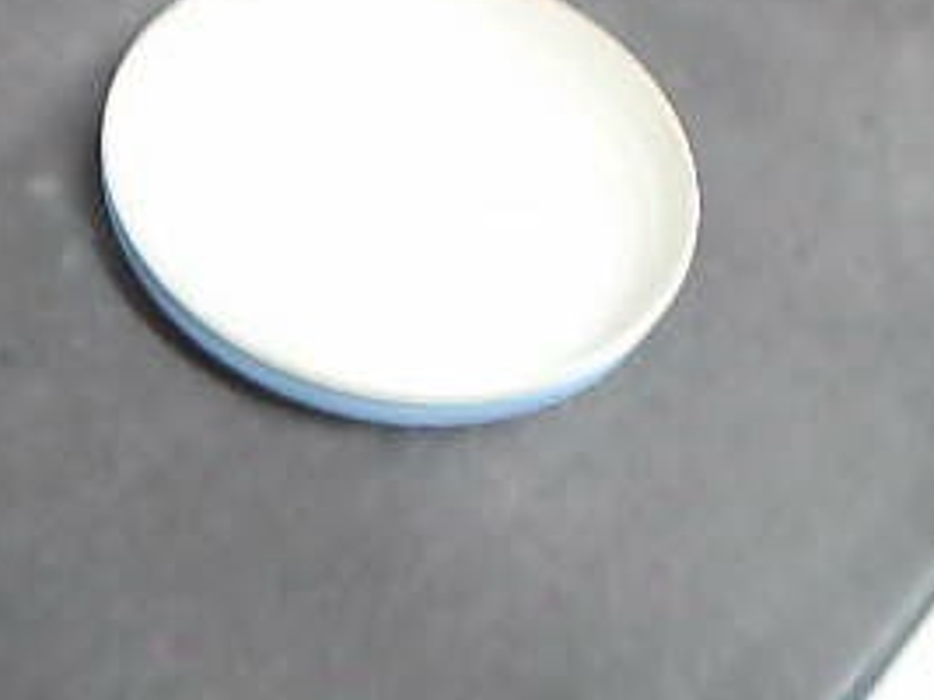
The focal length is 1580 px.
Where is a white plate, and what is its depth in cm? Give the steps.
Location: (397, 180)
Opposite edges: (103, 187), (697, 187)
Span in the image = 697 − 103 = 594 px
Real span ≈ 20.8 cm
Distance = focal length × real span ÷ span in the image = 1580 × 20.8 ÷ 594 = 55.3 cm
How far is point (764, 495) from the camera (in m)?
0.525
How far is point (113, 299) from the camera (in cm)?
51.7
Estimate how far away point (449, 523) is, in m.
0.494
